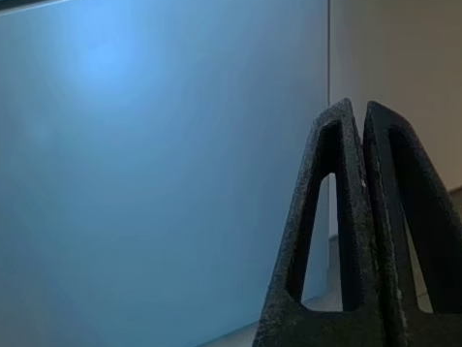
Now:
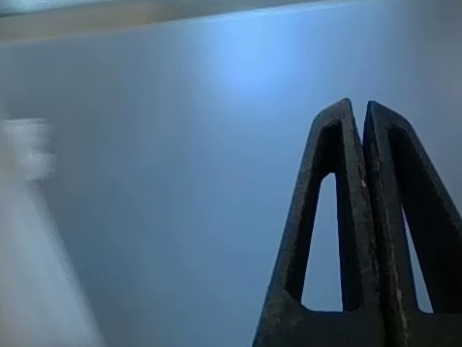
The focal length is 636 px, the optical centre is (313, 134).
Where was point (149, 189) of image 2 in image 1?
[12, 186]
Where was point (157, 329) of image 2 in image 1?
[43, 331]
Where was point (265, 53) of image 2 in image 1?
[110, 35]
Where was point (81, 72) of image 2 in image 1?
out of view
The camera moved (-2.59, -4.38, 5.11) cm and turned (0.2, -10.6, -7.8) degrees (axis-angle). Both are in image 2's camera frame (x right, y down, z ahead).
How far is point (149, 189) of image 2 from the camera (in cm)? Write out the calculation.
Same point in image 1: (12, 186)
Lens distortion: small
With the camera's turn undone = (12, 186) rotated by (-0.2, 10.6, 7.8) degrees = (141, 154)
Disparity in y = 154 − 189 = -35 px
Pixels from centre = 154 − 134 = 20 px
Depth = (focal length × move down − pixels from centre × move ahead) ÷ disparity = (636 × (-4.38) − 20 × 5.11) ÷ (-35) = (-2785.68 − 102.2) ÷ (-35) = -2887.88 ÷ (-35) = 82.5 cm
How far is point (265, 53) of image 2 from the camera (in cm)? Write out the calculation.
Same point in image 1: (110, 35)
Lens distortion: small
With the camera's turn undone = (110, 35) rotated by (-0.2, 10.6, 7.8) degrees = (248, 23)
Disparity in y = 23 − 53 = -30 px
Pixels from centre = 23 − 134 = -111 px
Depth = (focal length × move down − pixels from centre × move ahead) ÷ disparity = (636 × (-4.38) − (-111) × 5.11) ÷ (-30) = (-2785.68 − (-567.21)) ÷ (-30) = -2218.47 ÷ (-30) = 73.9 cm
